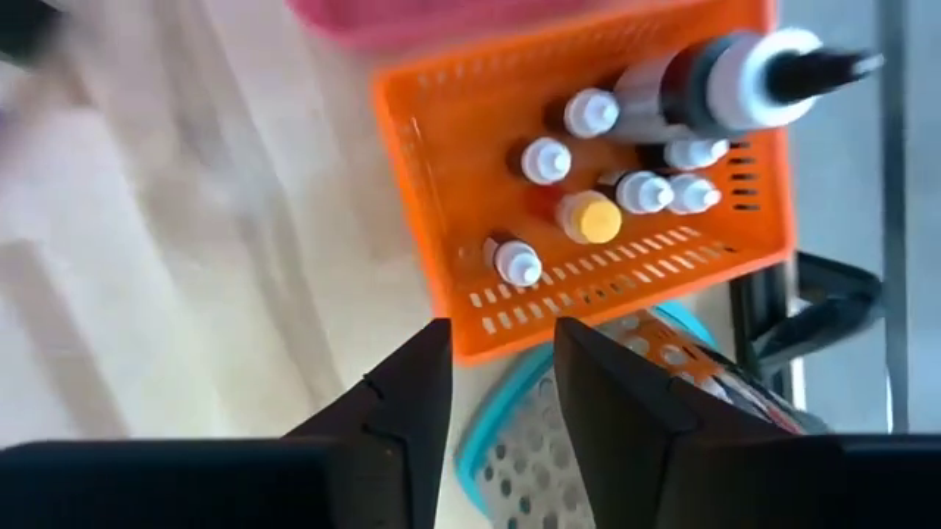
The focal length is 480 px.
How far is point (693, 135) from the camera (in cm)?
16.8
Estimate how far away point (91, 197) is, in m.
0.200
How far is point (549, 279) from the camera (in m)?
0.226
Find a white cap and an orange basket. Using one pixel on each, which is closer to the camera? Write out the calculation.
White cap: at (593, 110), depth ≈ 18.6 cm
Orange basket: at (462, 102), depth ≈ 21.6 cm
Compare the depths: 18.6 < 21.6
Closer to the camera: white cap
